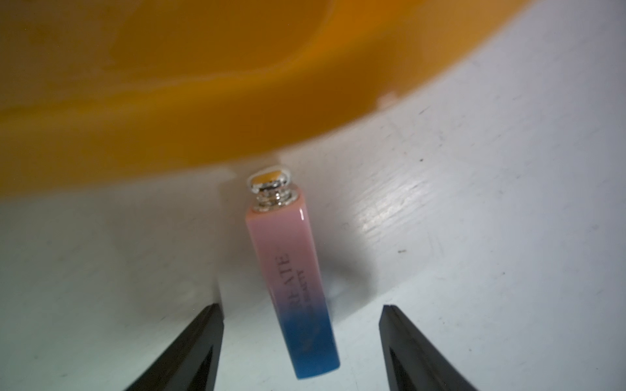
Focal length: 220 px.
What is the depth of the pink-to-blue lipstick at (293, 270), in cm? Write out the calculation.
True size ≈ 2.0 cm
Endpoints: (264, 278), (318, 265)
Apparent size = sqrt((318 - 264)^2 + (278 - 265)^2) = 56 px
Depth = focal length * true size / apparent size = 220 * 2.0 / 56 = 7.9 cm
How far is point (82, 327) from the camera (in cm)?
9.5
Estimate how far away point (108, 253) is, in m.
0.088
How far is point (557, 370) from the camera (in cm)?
13.2
